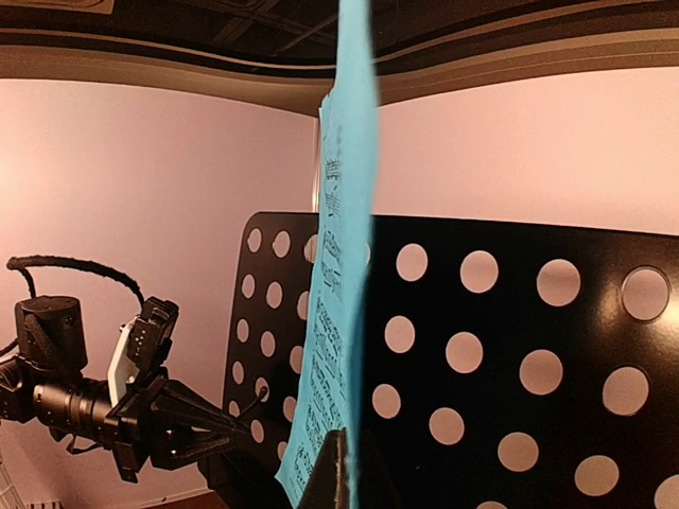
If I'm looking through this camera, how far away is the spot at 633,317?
~4.5 inches
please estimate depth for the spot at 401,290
~8.1 inches
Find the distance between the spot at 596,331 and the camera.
~5.0 inches
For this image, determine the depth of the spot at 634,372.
~4.3 inches
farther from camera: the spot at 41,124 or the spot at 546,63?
the spot at 546,63
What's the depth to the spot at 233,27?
~99.9 inches
